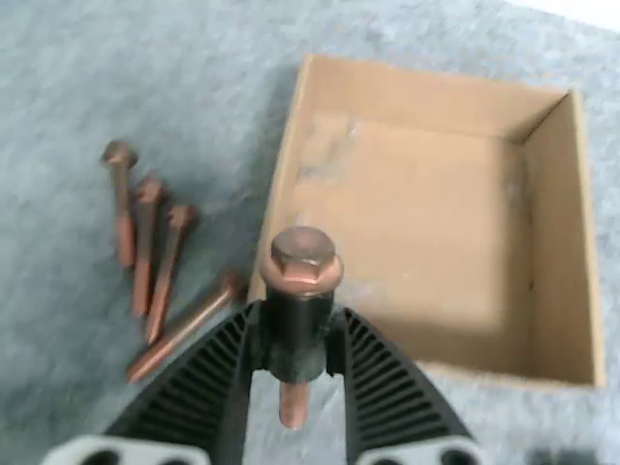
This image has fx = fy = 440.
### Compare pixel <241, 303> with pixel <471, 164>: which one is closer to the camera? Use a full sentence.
Of pixel <241, 303> and pixel <471, 164>, the shallower in depth is pixel <241, 303>.

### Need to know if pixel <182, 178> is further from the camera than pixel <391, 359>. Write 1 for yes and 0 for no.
1

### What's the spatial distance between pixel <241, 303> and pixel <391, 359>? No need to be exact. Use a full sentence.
The segment joining pixel <241, 303> and pixel <391, 359> has a length of 15 centimeters.

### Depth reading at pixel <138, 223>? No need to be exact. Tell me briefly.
The z-distance from the camera to pixel <138, 223> is 25 centimeters.

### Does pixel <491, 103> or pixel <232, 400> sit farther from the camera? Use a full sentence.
Of pixel <491, 103> and pixel <232, 400>, the camera is farther from pixel <491, 103>.

